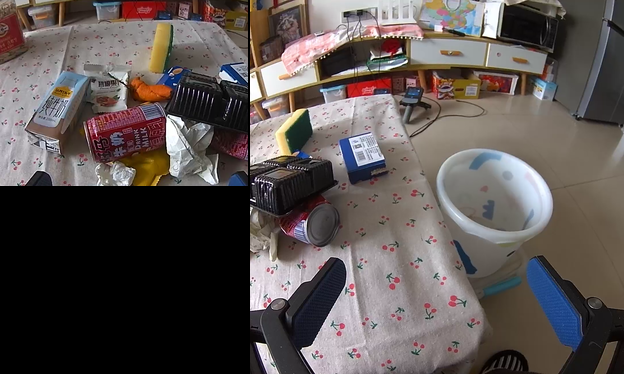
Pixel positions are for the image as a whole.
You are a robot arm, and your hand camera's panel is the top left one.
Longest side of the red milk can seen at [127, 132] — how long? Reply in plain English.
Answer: The estimated length of the red milk can seen at [127, 132] is 8.0cm.
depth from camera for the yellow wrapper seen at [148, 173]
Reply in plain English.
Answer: The photo places the yellow wrapper seen at [148, 173] at a depth of 22.5cm.
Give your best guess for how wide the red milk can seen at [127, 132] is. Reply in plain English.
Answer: The width across the red milk can seen at [127, 132] works out to 4.6cm.
